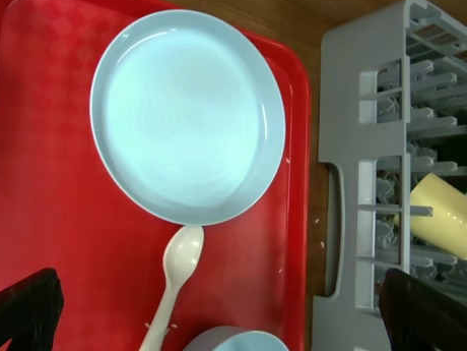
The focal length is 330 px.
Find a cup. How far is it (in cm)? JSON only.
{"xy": [461, 227], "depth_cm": 34.4}
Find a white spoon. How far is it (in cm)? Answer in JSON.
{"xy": [184, 248], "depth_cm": 28.0}
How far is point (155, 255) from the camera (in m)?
0.28
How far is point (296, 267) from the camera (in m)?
0.35
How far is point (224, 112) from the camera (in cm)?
31.7
